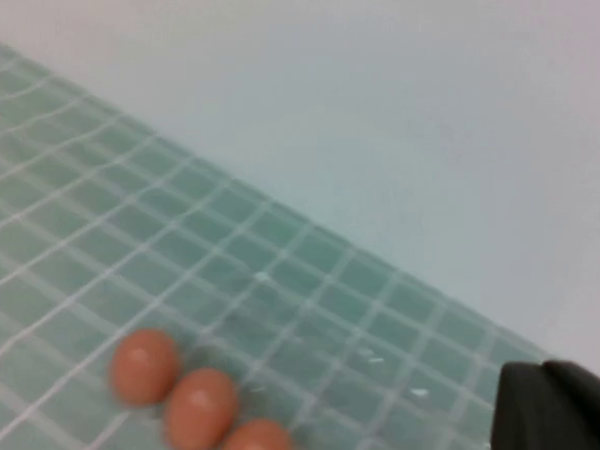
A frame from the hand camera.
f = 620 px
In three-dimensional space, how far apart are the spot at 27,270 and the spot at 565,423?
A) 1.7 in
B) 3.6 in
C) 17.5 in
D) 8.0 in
C) 17.5 in
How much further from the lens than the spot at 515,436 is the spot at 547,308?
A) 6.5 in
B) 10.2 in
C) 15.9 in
C) 15.9 in
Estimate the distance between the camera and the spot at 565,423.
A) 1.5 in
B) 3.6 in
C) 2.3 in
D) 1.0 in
B) 3.6 in
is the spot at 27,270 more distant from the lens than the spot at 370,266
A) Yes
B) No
B) No
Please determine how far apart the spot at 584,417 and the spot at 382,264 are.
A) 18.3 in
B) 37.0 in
A) 18.3 in
